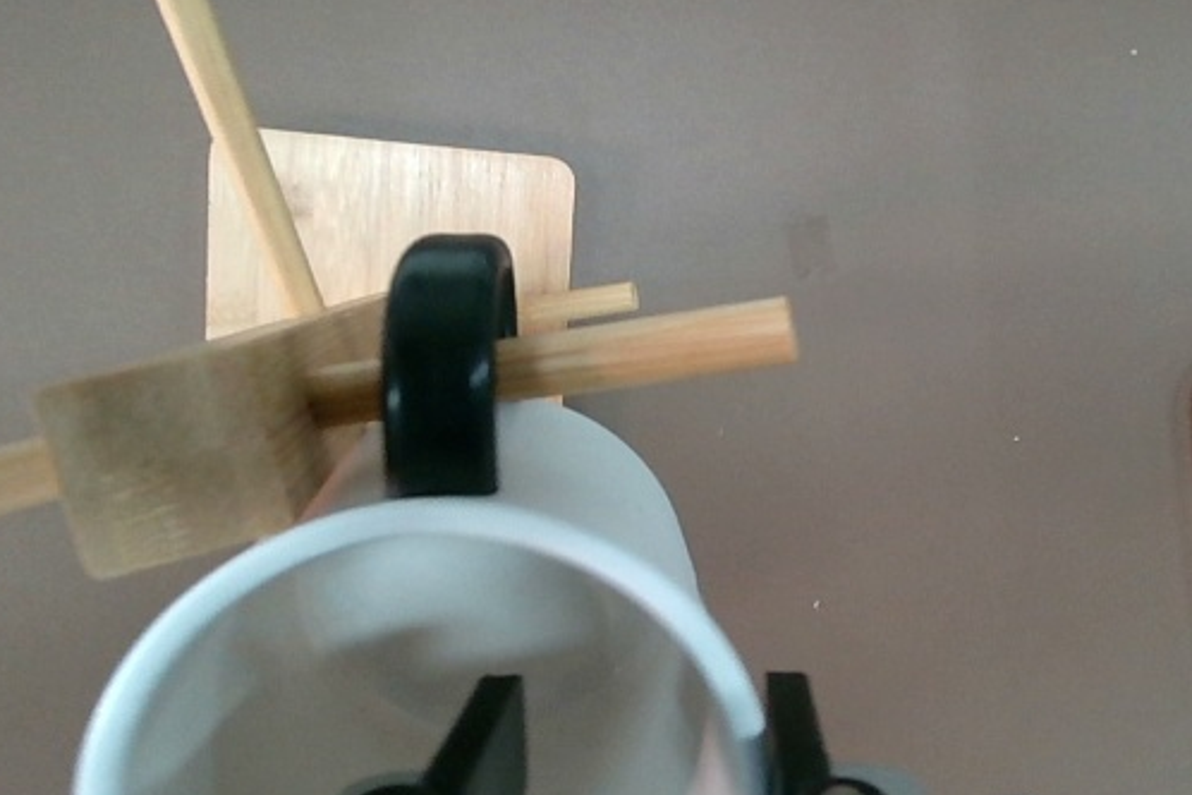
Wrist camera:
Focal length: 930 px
**I need the length of the black handle at 453,281. No need to be exact.**
4 cm

**Pick the nearer of the cup at 309,674 and the black handle at 453,281.**
the black handle

**The black handle at 453,281 less wide than 3.4 cm?**
yes

**How far is the black handle at 453,281 from the cup at 309,674? No need to be exact.**
10 cm

